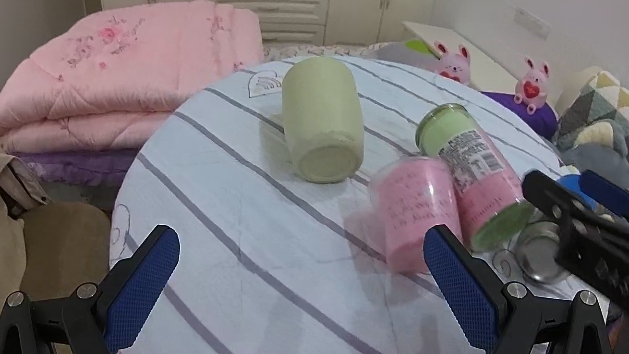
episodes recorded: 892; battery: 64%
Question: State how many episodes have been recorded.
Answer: 892 episodes have been recorded.

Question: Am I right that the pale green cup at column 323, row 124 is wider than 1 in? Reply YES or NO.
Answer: YES

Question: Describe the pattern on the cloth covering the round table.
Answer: The cloth is white with dark grey stripes.

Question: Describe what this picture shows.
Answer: A gripper reaches over a round table with a striped cloth that holds a pale green cup, a pink container and a pink and green can, with folded pink bedding and pale cabinets in the background.

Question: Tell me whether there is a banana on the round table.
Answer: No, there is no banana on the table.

